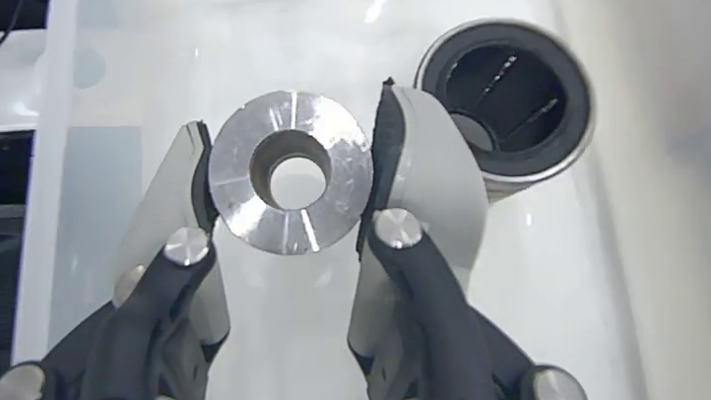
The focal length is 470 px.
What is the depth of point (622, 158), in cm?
18.3
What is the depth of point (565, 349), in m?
0.177
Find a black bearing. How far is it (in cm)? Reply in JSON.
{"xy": [510, 109], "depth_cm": 16.3}
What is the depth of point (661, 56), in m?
0.153
